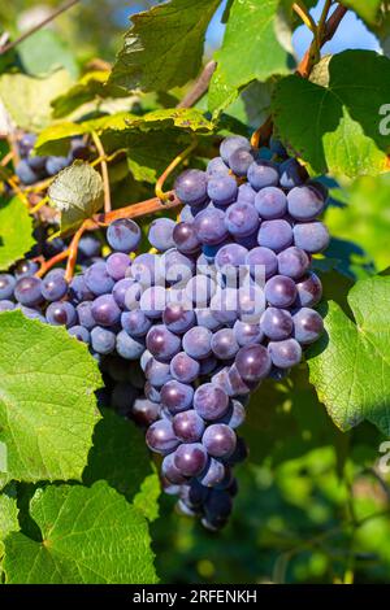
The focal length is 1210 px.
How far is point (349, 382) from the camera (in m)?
0.51
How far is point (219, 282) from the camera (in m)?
0.51
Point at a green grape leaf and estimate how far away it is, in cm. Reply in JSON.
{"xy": [121, 461], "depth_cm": 58.1}
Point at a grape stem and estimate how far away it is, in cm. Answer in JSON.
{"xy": [105, 222], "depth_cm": 55.9}
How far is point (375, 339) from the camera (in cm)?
52.4
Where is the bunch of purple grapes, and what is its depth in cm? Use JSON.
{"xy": [44, 164], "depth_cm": 63.3}
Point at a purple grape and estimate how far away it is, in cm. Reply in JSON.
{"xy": [306, 203], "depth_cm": 49.8}
